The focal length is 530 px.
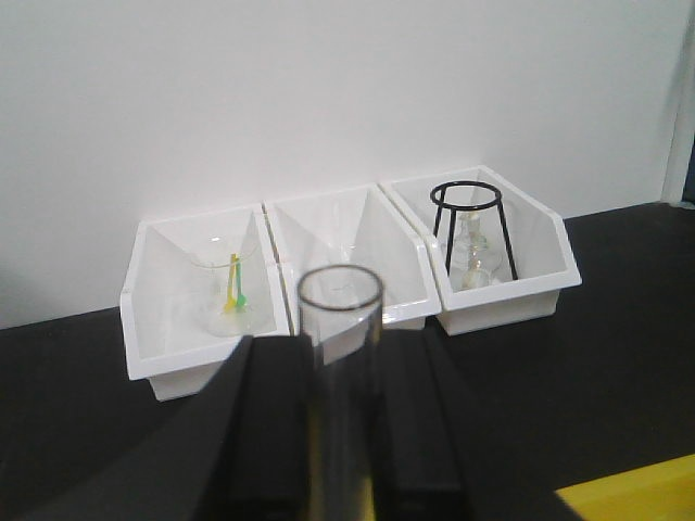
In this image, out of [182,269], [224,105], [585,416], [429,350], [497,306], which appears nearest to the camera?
[429,350]

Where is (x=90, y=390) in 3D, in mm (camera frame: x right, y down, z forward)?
(-265, 164, 585)

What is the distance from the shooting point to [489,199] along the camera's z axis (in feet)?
2.120

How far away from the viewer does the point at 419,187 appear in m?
0.743

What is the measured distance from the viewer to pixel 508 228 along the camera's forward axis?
2.222ft

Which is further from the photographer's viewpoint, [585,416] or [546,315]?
[546,315]

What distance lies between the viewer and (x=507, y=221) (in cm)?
67.8

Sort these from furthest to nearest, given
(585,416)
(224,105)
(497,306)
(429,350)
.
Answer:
(224,105), (497,306), (585,416), (429,350)

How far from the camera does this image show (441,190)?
674 mm

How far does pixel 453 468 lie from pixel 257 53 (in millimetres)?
620

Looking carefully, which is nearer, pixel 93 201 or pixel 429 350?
pixel 429 350

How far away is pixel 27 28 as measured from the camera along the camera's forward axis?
569mm

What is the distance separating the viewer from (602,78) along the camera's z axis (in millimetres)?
752

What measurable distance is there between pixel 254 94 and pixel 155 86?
0.113m

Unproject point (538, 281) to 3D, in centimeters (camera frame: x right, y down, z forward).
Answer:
(21.6, 4.6, 57.7)

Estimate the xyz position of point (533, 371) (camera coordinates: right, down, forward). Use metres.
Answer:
(0.201, 0.135, 0.549)

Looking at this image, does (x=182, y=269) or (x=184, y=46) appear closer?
(x=184, y=46)

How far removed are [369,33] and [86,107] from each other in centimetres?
34.2

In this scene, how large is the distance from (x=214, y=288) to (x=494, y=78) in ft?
1.498

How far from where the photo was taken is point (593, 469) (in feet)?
1.453

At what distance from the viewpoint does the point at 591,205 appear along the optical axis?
0.844 metres

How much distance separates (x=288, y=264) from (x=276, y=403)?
0.465 metres

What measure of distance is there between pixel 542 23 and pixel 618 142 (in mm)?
231
